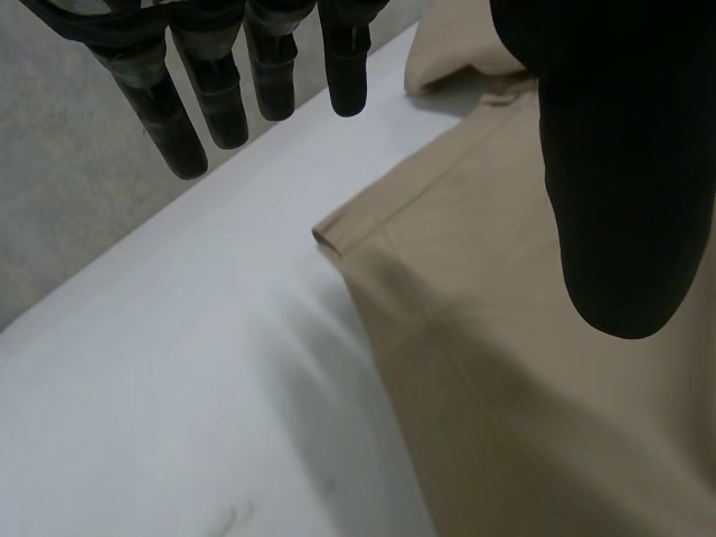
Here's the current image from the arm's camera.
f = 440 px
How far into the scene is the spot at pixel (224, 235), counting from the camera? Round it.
44 cm or so.
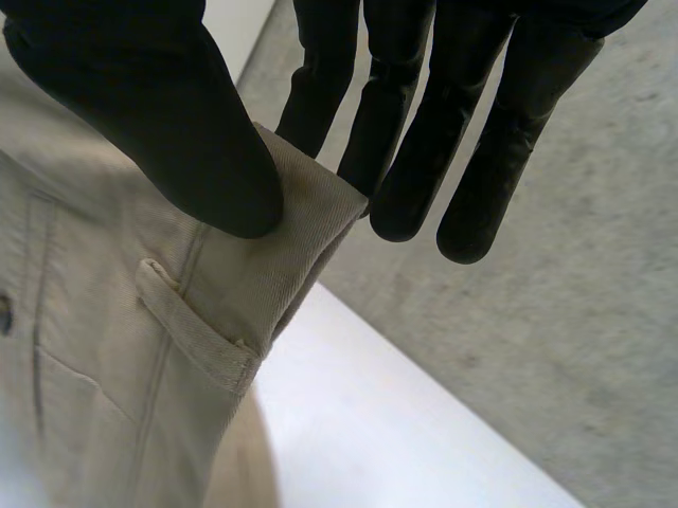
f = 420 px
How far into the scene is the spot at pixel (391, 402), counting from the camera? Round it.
64 cm or so.
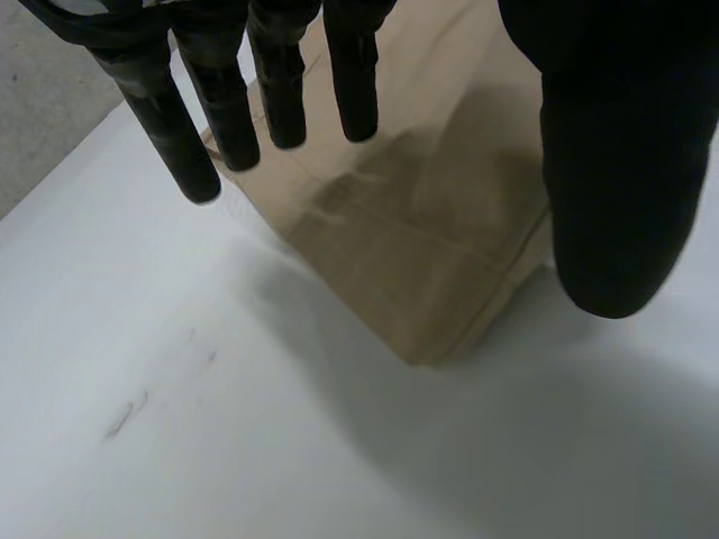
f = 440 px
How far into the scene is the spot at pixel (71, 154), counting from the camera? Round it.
60 cm or so.
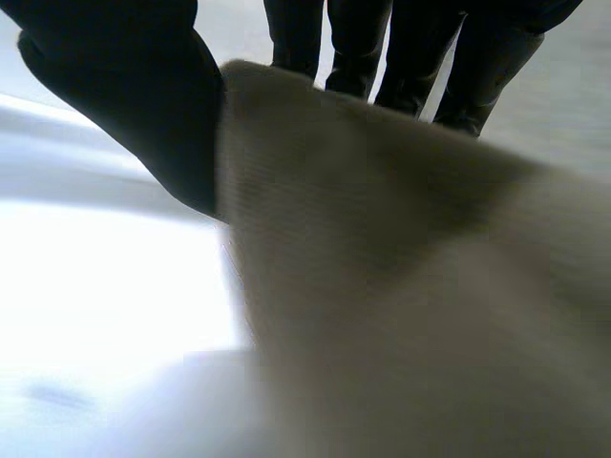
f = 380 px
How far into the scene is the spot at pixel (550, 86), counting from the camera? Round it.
65 cm or so.
